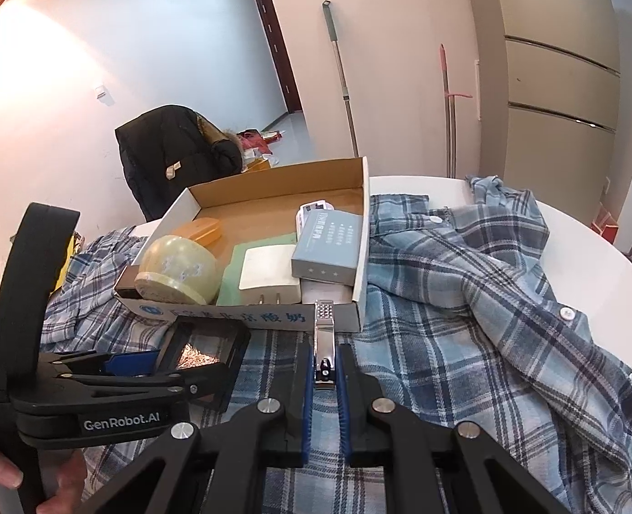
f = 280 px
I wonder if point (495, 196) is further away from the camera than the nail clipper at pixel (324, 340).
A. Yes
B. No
A. Yes
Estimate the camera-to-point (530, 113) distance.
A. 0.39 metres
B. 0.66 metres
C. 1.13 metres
B. 0.66 metres
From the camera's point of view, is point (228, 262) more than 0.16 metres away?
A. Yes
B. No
A. Yes
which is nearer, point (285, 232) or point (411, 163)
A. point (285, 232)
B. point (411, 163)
A. point (285, 232)
